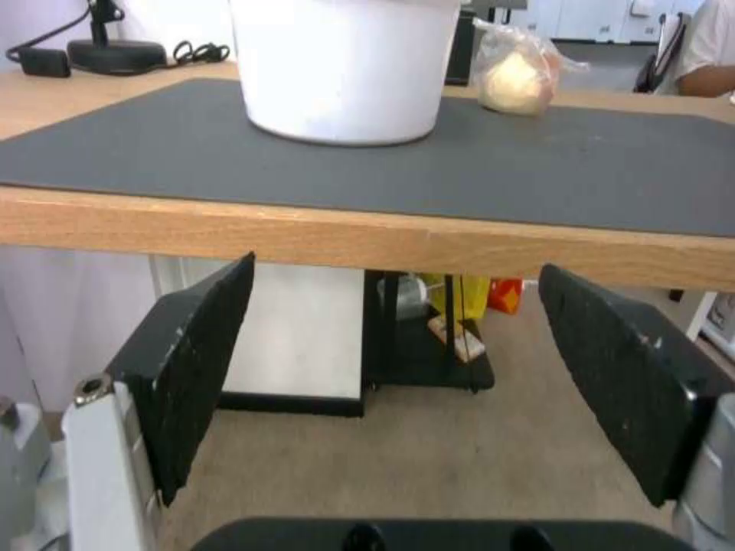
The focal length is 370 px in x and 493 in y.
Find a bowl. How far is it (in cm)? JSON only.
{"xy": [342, 70], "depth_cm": 28.6}
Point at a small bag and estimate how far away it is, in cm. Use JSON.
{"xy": [514, 79], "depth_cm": 46.4}
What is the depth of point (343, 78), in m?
0.289
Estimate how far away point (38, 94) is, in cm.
42.0
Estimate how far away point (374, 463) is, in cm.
105.9
